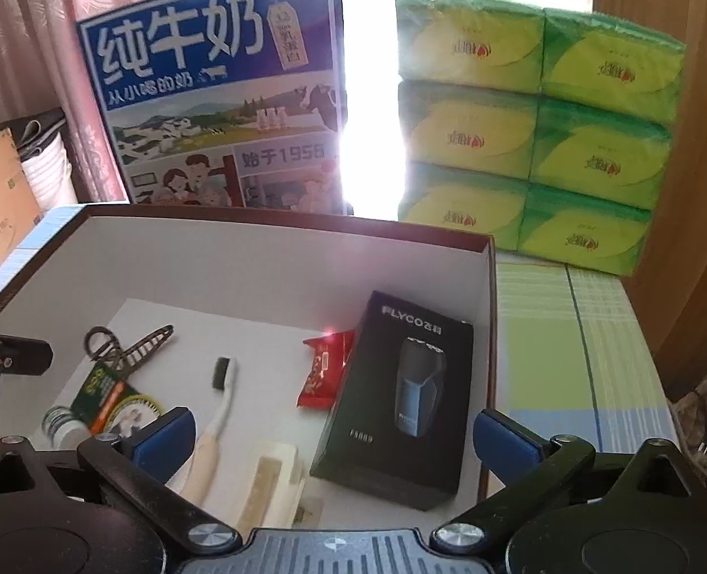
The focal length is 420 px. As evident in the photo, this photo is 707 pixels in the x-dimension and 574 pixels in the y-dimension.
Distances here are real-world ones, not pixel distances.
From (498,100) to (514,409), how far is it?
0.863ft

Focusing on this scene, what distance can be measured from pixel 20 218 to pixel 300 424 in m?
1.29

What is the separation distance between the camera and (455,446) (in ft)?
0.77

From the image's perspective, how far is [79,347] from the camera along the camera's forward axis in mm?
339

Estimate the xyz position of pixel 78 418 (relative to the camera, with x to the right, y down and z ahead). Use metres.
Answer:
(-0.218, 0.102, 0.276)

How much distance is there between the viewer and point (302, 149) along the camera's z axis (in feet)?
1.24

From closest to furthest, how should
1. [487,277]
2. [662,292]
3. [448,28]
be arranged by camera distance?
[487,277]
[448,28]
[662,292]

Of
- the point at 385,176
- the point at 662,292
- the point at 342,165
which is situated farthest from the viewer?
the point at 662,292

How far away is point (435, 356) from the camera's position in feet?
0.90

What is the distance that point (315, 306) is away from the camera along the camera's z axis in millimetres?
339

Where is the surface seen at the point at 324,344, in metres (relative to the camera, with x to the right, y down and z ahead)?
(-0.022, 0.043, 0.319)

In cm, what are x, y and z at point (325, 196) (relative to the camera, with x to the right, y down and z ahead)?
(-2.7, -8.9, 41.6)

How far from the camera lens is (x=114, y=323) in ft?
1.24

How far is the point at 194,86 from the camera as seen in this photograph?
0.32 meters

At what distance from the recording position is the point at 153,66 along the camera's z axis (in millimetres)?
301

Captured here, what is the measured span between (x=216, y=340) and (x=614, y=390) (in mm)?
346

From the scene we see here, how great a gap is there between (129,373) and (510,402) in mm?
318

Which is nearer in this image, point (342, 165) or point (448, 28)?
point (448, 28)

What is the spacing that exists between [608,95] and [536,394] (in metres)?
0.26

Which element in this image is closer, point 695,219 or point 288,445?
point 288,445

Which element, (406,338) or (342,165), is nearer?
(406,338)

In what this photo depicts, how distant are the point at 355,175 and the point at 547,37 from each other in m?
0.23

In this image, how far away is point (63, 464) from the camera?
0.07 m
